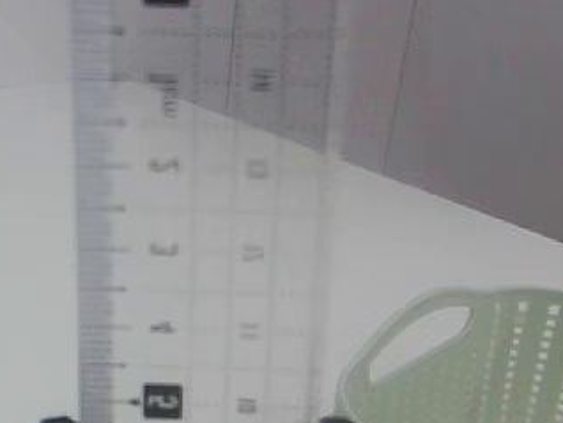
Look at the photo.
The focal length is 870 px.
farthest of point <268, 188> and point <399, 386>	Point <399, 386>.
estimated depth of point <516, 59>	1.21 m.
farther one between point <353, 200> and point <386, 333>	Point <353, 200>.
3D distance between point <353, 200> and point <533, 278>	0.16 m.
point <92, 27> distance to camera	0.10 m.
